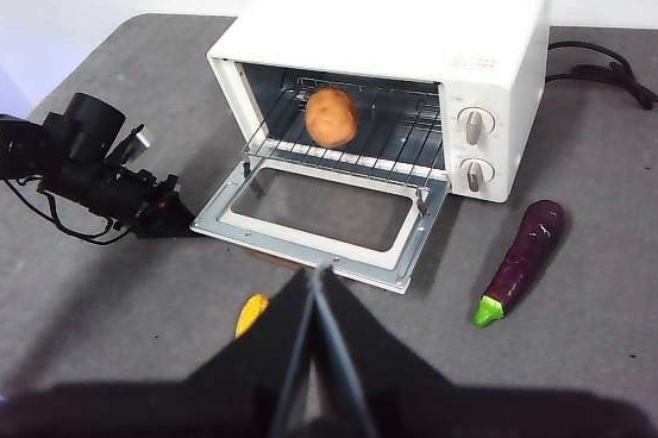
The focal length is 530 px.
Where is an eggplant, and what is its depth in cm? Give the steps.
Location: (540, 230)
Opposite edges: (493, 320), (554, 202)
Span in the image = sqrt((554 - 493)**2 + (320 - 202)**2) = 133 px
Physical span ~ 15.0 cm
Distance = focal length * physical span / span in the image = 530 * 15.0 / 133 = 59.8 cm
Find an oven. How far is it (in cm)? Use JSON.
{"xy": [437, 51], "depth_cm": 55.2}
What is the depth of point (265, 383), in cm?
7.8
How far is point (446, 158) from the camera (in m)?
0.608
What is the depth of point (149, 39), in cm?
110.4
